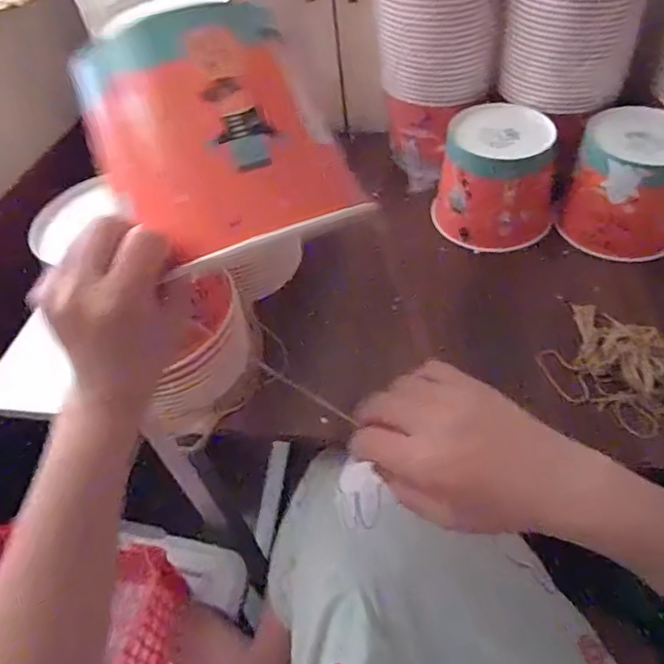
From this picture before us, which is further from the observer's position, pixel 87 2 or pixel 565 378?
pixel 87 2

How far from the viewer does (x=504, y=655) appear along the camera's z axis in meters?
0.448

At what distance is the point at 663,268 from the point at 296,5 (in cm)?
69.5

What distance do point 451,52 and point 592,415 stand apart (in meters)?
0.500

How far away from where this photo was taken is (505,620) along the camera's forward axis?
0.457m

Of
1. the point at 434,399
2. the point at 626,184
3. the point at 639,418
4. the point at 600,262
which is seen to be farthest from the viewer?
the point at 600,262

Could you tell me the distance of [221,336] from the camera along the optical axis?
1.915ft

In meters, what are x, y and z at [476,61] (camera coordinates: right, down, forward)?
(0.203, -0.382, 0.719)

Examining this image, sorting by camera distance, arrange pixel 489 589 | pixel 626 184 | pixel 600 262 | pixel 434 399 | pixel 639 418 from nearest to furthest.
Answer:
pixel 434 399, pixel 489 589, pixel 639 418, pixel 626 184, pixel 600 262

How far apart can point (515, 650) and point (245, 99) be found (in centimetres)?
44.4

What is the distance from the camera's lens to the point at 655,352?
0.575m

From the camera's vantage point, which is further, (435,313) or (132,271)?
(435,313)

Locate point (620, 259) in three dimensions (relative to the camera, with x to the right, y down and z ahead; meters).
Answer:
(0.384, -0.101, 0.709)

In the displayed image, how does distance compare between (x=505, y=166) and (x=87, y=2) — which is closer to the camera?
(x=505, y=166)

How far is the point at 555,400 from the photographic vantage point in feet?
2.025

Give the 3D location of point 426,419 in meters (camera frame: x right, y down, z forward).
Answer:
(0.054, 0.046, 0.317)

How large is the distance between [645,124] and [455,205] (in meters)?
0.265

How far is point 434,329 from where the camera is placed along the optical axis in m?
0.684

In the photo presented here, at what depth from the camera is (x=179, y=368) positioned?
58.0cm

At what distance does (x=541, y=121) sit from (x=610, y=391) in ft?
1.173

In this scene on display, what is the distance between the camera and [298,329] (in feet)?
2.234

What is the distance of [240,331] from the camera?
2.109ft

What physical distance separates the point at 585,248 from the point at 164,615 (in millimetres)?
812
